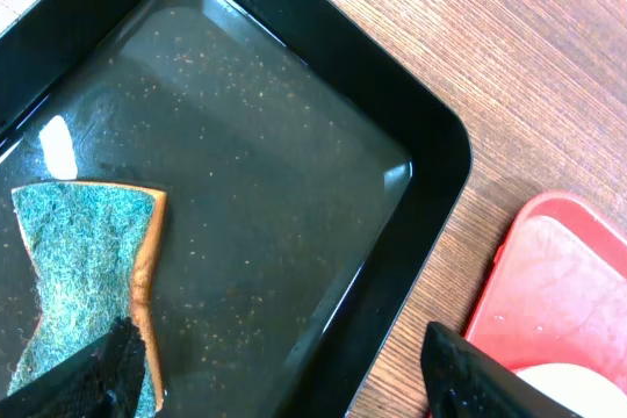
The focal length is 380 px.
(1) By how much should the gripper move forward to bring its tips level with the black tray located at x=22, y=81?
(A) 3.4 inches (B) 1.9 inches
Solution: A
(2) Right or left: which way to slide the gripper toward the red tray located at x=564, y=311?
(A) right (B) left
Solution: A
(3) For this image, determine the depth of the red tray located at x=564, y=311.
(A) 9.7 inches (B) 18.5 inches
Solution: A
(4) Tell me how to nudge the arm so it's aiming right at the black tray located at x=22, y=81.
(A) 4.1 inches right, then 2.1 inches up (B) 4.1 inches left, then 2.1 inches down (C) 4.1 inches left, then 2.1 inches up (D) 4.1 inches right, then 2.1 inches down
Solution: C
